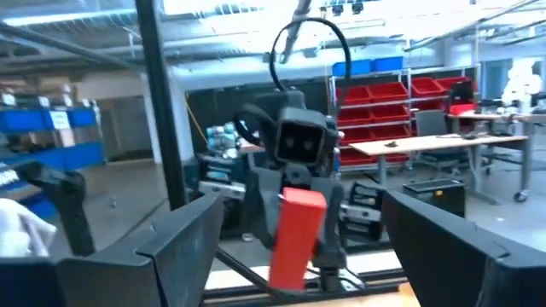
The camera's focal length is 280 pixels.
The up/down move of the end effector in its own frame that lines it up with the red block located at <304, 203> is 1 inch down.
